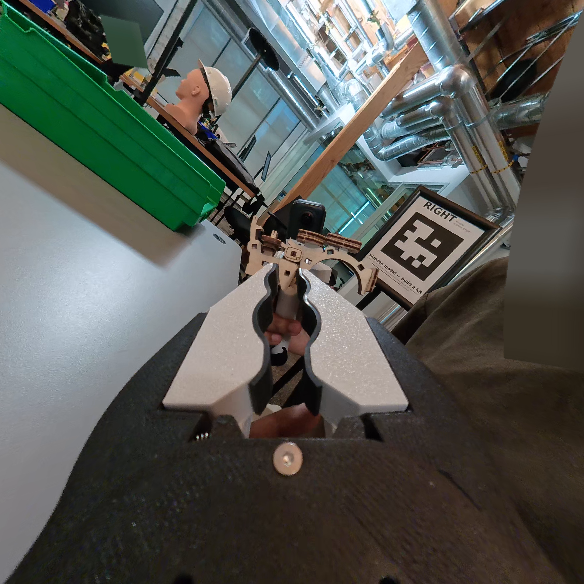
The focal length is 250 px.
From where the picture was taken, the point at (114, 151) is about 35 cm away.
The camera is separated from the point at (465, 64) by 211 cm.
Looking through the camera, the point at (375, 133) is about 364 cm away.
